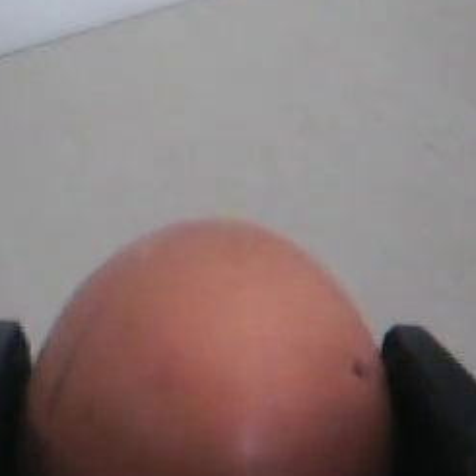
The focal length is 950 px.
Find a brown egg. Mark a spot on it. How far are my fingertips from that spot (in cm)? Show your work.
Where the fingertips would meet: pixel (208, 389), depth ≈ 12.0 cm
Brown egg: pixel (204, 457), depth ≈ 8.6 cm
Forward = object depth - fingertip depth = 8.6 - 12.0 = -3.4 cm
Right of the fingertips ≈ 0.0 cm
Down from the fingertips ≈ -0.3 cm
Straight-line distance = √(forward² + right² + down²) = √((-3.4)² + 0.0² + (-0.3)²) = 3.4 cm
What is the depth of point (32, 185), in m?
0.48
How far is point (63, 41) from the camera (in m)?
0.62
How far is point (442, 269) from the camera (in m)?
0.39
